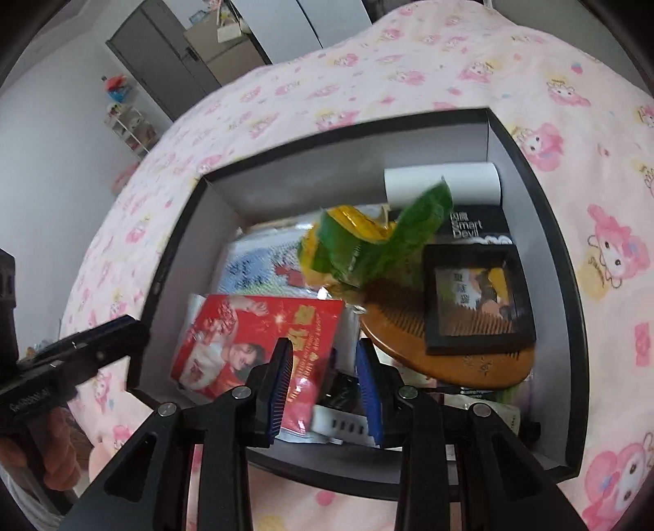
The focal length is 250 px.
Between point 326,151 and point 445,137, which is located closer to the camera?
point 445,137

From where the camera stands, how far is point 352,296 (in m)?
0.163

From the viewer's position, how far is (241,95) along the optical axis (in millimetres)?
671

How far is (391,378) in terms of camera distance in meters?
0.089

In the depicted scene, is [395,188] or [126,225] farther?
[126,225]

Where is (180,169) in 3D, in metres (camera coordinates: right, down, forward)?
(-0.395, -0.303, 0.565)

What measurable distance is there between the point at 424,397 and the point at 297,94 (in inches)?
26.81

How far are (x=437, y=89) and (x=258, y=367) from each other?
1.600 ft

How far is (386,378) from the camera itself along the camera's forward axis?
3.47 inches

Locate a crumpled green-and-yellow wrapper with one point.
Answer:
[368, 241]

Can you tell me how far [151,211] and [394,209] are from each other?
602mm

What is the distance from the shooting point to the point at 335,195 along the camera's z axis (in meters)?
0.246

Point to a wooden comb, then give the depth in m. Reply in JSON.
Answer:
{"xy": [443, 365], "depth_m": 0.130}

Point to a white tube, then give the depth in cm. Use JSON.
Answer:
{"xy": [449, 177], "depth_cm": 17.4}

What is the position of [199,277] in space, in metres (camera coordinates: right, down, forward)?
(-0.130, -0.002, 0.241)

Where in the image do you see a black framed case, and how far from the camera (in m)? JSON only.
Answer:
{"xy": [473, 303], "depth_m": 0.145}

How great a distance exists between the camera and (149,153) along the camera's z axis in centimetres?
95.7

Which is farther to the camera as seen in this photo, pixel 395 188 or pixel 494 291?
pixel 395 188

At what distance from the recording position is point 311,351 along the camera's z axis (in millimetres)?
147

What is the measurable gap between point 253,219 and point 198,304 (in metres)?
0.129

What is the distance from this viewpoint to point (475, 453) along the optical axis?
0.161 ft
